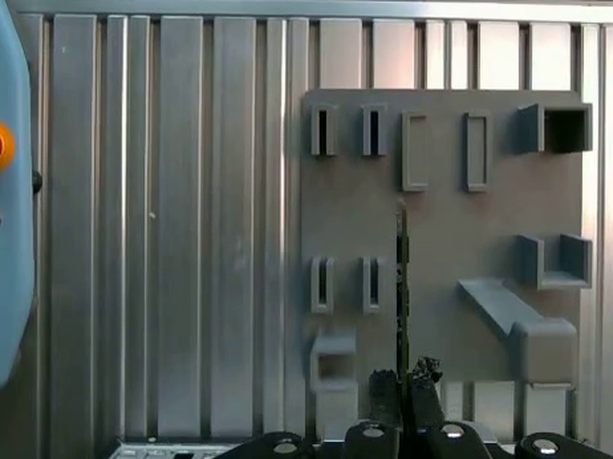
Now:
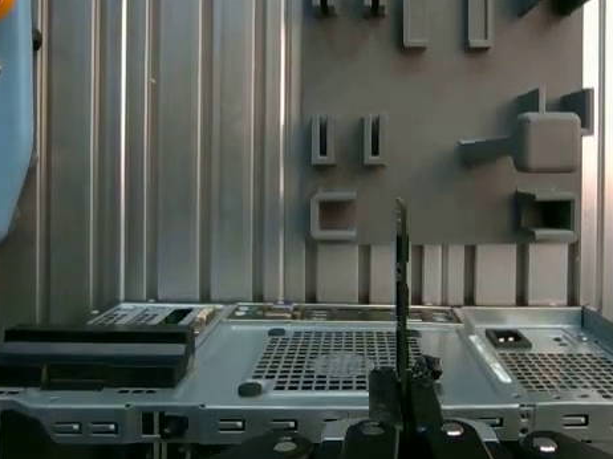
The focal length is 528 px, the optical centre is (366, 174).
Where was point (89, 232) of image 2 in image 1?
[90, 368]
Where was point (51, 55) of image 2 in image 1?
[51, 189]
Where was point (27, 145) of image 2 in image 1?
[27, 292]
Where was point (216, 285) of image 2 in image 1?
[217, 422]
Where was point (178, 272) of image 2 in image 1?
[178, 409]
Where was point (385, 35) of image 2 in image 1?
[384, 176]
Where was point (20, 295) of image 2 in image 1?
[20, 430]
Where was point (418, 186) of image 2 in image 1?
[417, 324]
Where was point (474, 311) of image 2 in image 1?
hidden
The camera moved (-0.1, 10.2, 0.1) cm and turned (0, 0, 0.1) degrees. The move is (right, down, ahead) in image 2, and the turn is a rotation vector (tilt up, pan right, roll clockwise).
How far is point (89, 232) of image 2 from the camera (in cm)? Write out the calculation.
Same point in image 1: (90, 368)
Lens distortion: small
Without the rotation = (90, 368) rotated by (0, 0, -0.1) degrees = (90, 368)
Disparity in y = 368 − 232 = 136 px
Pixels from centre = 368 − 174 = 194 px
Depth = (focal length × move down − pixels from centre × move ahead) / disparity = (528 × 10.2 − 194 × 0.1) / 136 = (5385.6 − 19.4) / 136 = 5366.2 / 136 = 39.5 cm
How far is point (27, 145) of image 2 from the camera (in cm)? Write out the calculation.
Same point in image 1: (27, 292)
Lens distortion: small
Without the rotation = (27, 292) rotated by (0, 0, -0.1) degrees = (27, 293)
Disparity in y = 293 − 145 = 148 px
Pixels from centre = 293 − 174 = 119 px
Depth = (focal length × move down − pixels from centre × move ahead) / disparity = (528 × 10.2 − 119 × 0.1) / 148 = (5385.6 − 11.9) / 148 = 5373.7 / 148 = 36.3 cm
